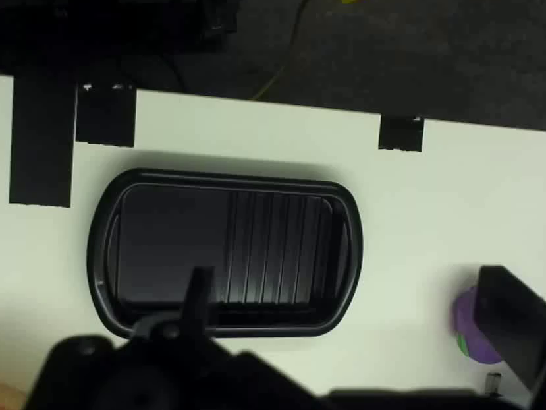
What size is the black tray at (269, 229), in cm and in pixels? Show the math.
Real span ≈ 25.5 cm
Opposite edges: (87, 253), (361, 253)
Apparent span = 361 - 87 = 274 px
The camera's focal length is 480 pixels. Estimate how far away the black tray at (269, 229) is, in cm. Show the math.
Depth = focal length * real span / apparent span = 480 * 25.5 / 274 = 44.7 cm
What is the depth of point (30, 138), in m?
0.409
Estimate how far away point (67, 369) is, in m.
0.101
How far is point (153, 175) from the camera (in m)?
0.418
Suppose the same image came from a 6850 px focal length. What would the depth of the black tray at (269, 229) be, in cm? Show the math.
Depth = focal length * real span / apparent span = 6850 * 25.5 / 274 = 637.5 cm
